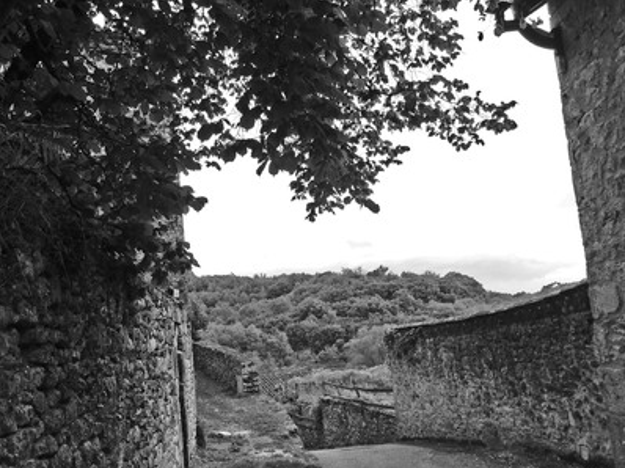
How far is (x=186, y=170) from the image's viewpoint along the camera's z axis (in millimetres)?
3835

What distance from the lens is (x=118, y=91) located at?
3966 millimetres

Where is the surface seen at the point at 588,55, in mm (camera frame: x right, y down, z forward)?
(2945, -1893, 6624)

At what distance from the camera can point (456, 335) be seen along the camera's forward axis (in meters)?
11.3

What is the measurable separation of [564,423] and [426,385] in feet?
15.8

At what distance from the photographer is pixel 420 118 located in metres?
5.32

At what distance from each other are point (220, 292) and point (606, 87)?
143 ft

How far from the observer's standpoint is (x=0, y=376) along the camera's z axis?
2.58 meters

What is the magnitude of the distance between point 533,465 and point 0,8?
310 inches

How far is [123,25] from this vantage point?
3949 mm

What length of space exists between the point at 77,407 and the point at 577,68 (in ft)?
20.0

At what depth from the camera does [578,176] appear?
6.91m

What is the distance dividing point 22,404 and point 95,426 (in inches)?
48.5

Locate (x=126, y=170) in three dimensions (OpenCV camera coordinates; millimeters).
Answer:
(-1130, -381, 3756)

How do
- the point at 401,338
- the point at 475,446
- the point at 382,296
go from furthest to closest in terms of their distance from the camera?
1. the point at 382,296
2. the point at 401,338
3. the point at 475,446

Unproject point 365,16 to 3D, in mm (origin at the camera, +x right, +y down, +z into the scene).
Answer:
(281, -1150, 3328)

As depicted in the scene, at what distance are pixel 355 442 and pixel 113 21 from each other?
1499 cm

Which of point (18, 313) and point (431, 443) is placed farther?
point (431, 443)

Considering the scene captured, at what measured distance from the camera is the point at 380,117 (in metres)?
5.54

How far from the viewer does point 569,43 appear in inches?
273

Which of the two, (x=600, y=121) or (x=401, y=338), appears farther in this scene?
(x=401, y=338)

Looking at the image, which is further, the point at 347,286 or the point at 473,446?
the point at 347,286

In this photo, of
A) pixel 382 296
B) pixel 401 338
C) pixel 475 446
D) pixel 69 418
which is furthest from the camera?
pixel 382 296
